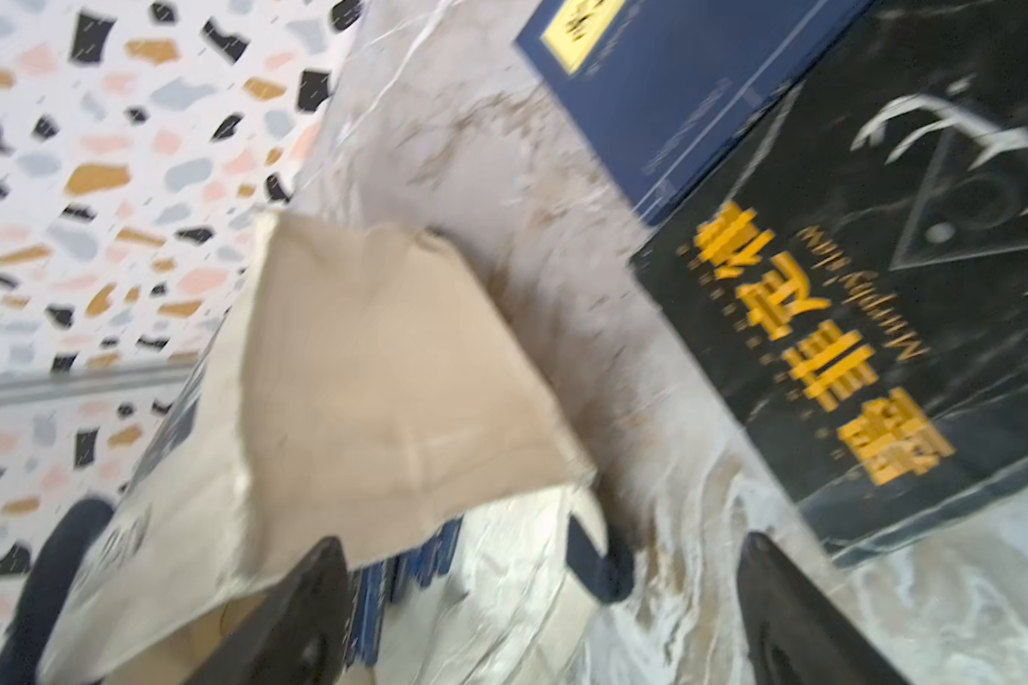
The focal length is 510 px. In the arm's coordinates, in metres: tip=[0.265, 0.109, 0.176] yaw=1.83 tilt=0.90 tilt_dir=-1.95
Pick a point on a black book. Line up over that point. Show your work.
Black book: at (1007, 294)
Where the gripper would land: (814, 420)
Gap right in the image ≈ 0.057 m
Gap up in the image ≈ 0.047 m
Image right, in the arm's axes = (cos(yaw), sin(yaw)) = (cos(1.83), sin(1.83)) = (-0.256, 0.967)
Image up, in the arm's axes = (-sin(yaw), cos(yaw)) = (-0.967, -0.256)
Move = gap right × image right + gap up × image up = 0.057 × (-0.256, 0.967) + 0.047 × (-0.967, -0.256) = (-0.060, 0.043) m
Goal = tip + move = (0.265, 0.109) + (-0.060, 0.043) = (0.205, 0.152) m
Distance to move = √((-0.060)² + 0.043²) = 0.074 m
Lined up to begin with (within 0.02 m)? 0.074 ≥ 0.02, so no
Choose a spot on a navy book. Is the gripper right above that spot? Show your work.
Navy book: at (755, 2)
Where the gripper would land: (814, 420)
Gap right in the image ≈ -0.016 m
Gap up in the image ≈ 0.154 m
Image right, in the arm's axes = (cos(yaw), sin(yaw)) = (cos(1.83), sin(1.83)) = (-0.256, 0.967)
Image up, in the arm's axes = (-sin(yaw), cos(yaw)) = (-0.967, -0.256)
Move = gap right × image right + gap up × image up = -0.016 × (-0.256, 0.967) + 0.154 × (-0.967, -0.256) = (-0.145, -0.055) m
Goal = tip + move = (0.265, 0.109) + (-0.145, -0.055) = (0.120, 0.054) m
Distance to move = √((-0.145)² + (-0.055)²) = 0.155 m
Lined up (within 0.02 m)? 0.155 ≥ 0.02, so no
